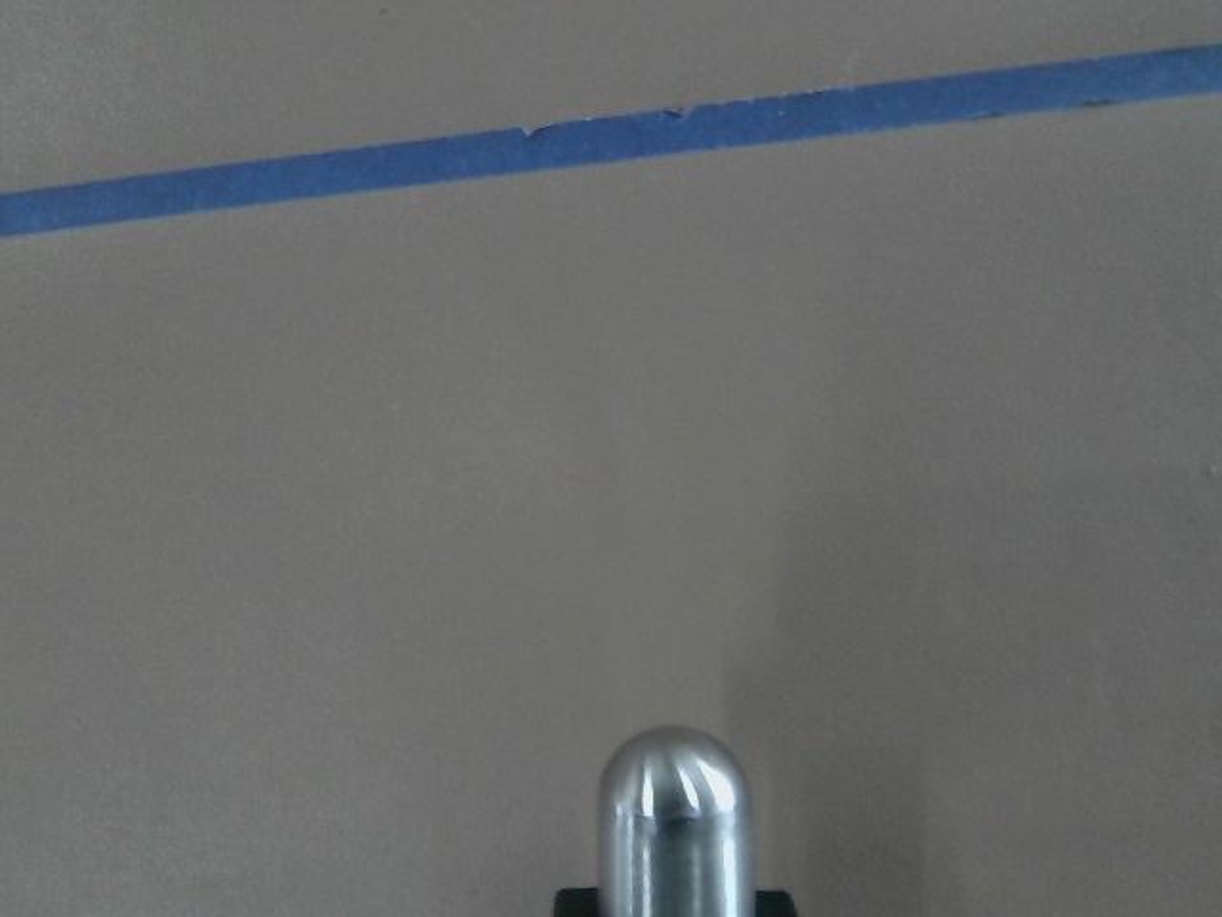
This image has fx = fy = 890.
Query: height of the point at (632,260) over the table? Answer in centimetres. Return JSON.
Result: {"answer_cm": 0.0}
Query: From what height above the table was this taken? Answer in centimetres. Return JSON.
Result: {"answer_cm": 19.1}
